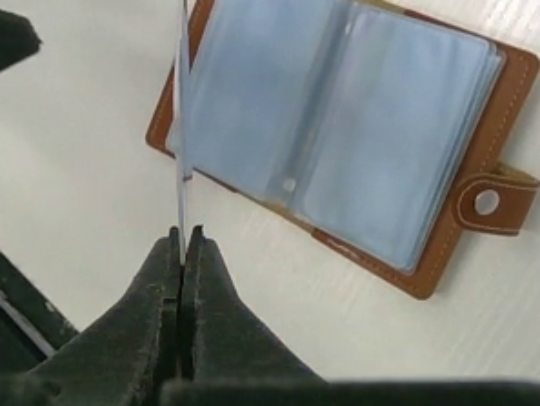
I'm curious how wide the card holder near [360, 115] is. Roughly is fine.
10 centimeters.
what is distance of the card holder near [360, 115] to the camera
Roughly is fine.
29 centimeters.
